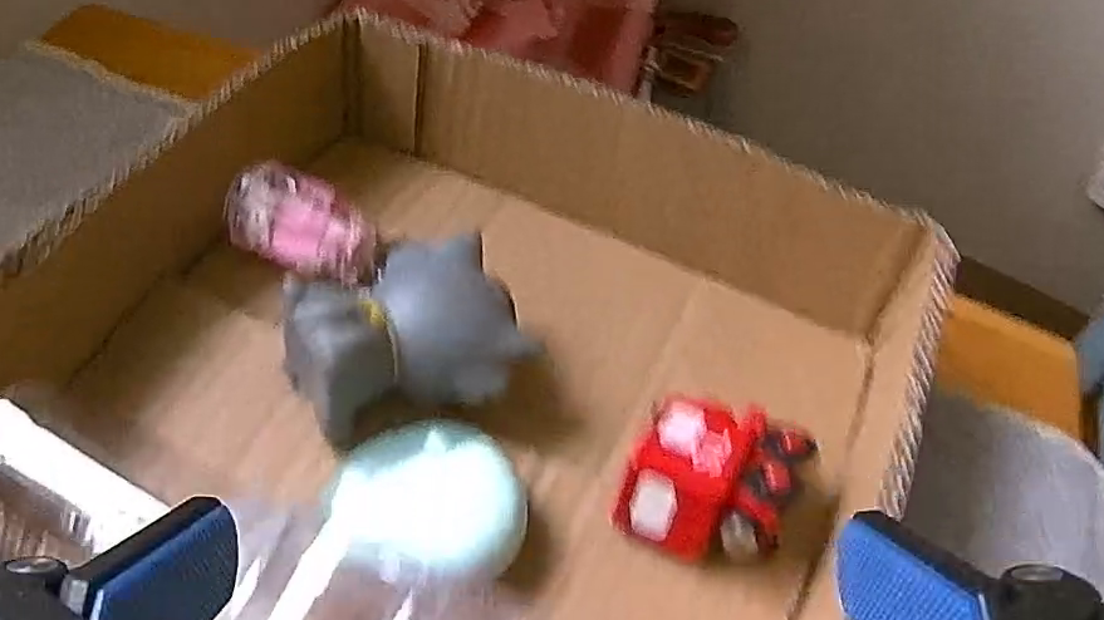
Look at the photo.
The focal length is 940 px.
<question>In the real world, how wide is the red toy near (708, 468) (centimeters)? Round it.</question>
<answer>I'd estimate 5 cm.</answer>
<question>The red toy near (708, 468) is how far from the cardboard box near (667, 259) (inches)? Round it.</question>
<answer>Roughly 5 in.</answer>
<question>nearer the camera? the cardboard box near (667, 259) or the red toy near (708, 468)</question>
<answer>Going with the red toy.</answer>
